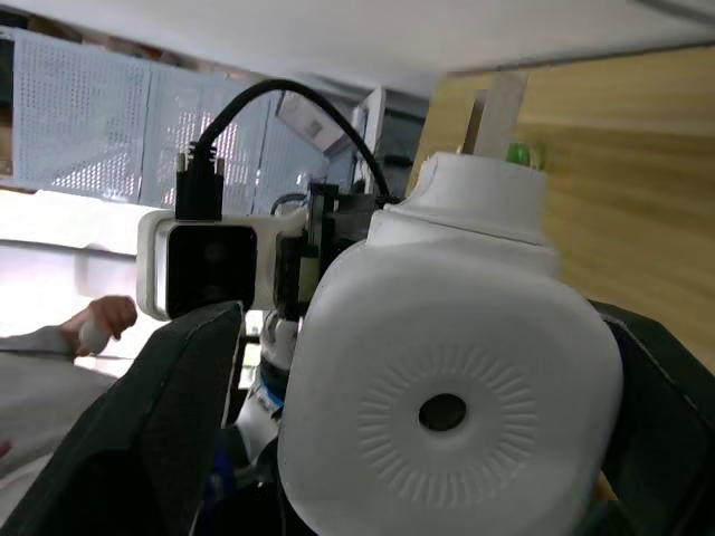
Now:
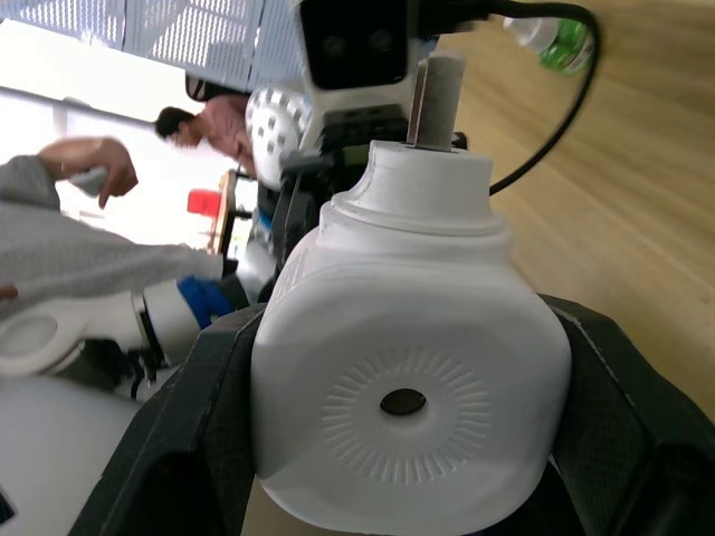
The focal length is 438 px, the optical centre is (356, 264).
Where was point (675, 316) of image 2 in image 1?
hidden
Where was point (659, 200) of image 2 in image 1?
[618, 294]
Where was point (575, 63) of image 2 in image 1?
hidden
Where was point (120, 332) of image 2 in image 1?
hidden
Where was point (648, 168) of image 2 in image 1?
[602, 265]
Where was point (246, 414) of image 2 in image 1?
on the gripper
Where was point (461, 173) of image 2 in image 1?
moved
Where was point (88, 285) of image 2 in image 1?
hidden
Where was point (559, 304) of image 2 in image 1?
on the gripper
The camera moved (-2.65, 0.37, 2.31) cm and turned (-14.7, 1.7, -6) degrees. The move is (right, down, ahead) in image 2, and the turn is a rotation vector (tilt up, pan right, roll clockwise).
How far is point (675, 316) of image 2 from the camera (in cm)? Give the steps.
In image 1: hidden, so can't triangulate
Depth ~ 27.7 cm
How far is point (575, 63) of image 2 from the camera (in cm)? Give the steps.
In image 1: hidden, so can't triangulate
Depth ~ 37.3 cm
